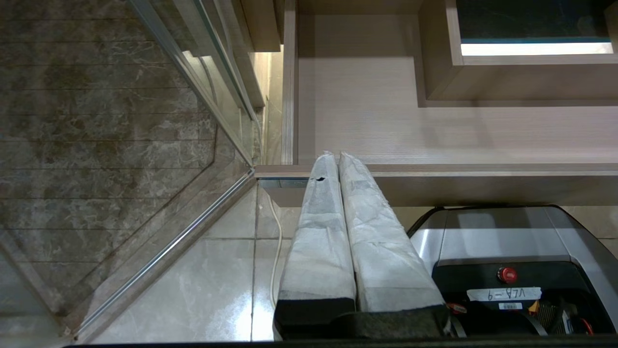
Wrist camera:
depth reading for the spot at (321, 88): 56.4 cm
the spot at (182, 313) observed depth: 70.0 cm
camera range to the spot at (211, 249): 73.8 cm
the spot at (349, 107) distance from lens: 55.4 cm
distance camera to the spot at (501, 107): 54.6 cm
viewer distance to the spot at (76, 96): 84.0 cm
